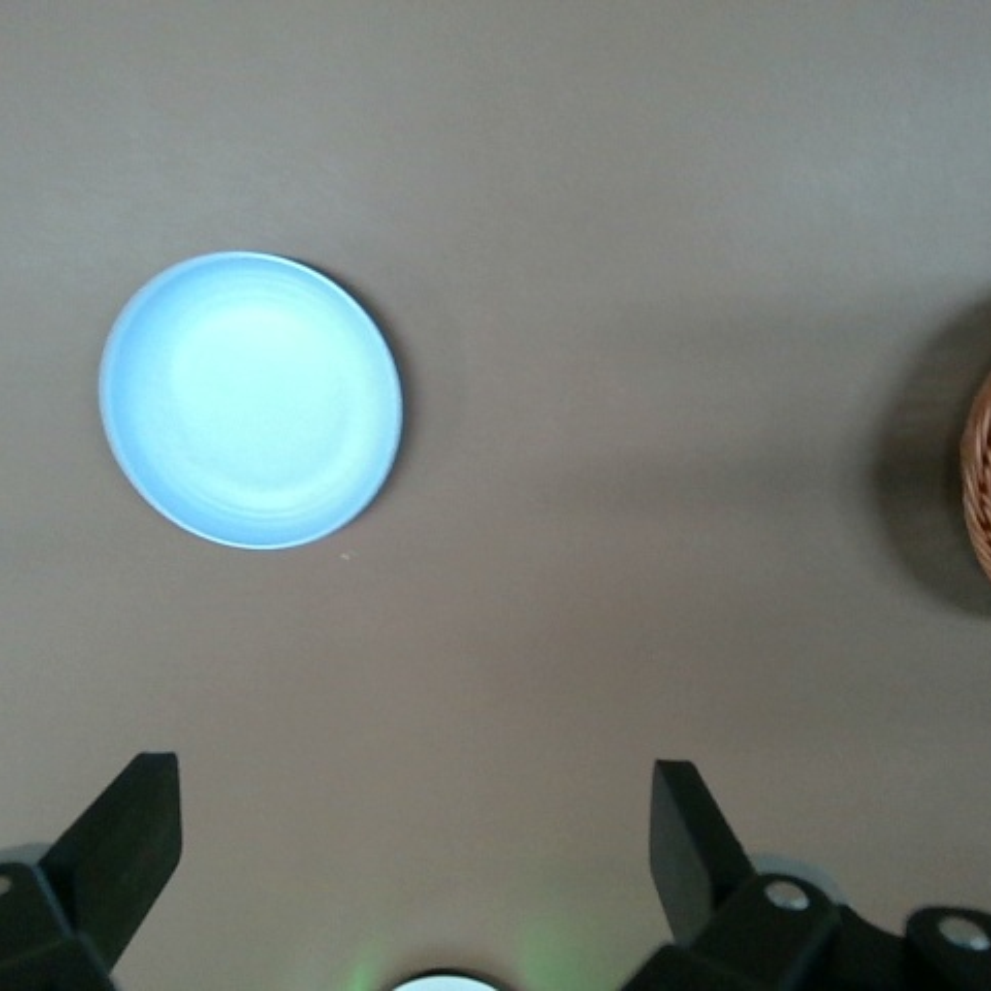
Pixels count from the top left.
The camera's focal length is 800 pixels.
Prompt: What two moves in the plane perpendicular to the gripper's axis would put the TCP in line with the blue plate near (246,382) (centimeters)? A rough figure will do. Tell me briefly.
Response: Go 14 cm left and 11 cm up.

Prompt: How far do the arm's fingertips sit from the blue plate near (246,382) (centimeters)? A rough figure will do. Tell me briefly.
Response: roughly 43 cm

